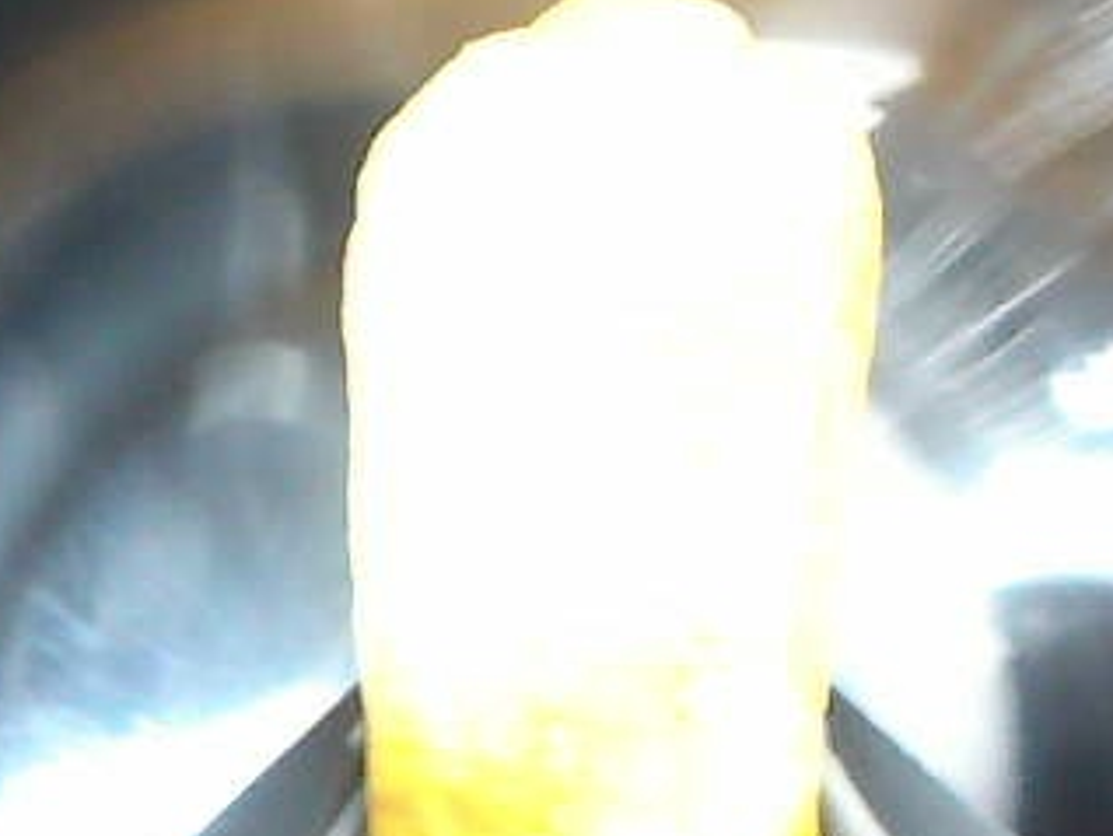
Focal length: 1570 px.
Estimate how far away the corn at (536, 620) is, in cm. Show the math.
Real span ≈ 3.1 cm
Opposite edges: (355, 620), (824, 620)
Apparent span = 824 − 355 = 469 px
Distance from the camera = focal length × real span / apparent span = 1570 × 3.1 / 469 = 10.4 cm
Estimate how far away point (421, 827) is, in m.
0.098
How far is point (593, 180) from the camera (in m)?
0.095
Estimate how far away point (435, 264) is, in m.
0.096
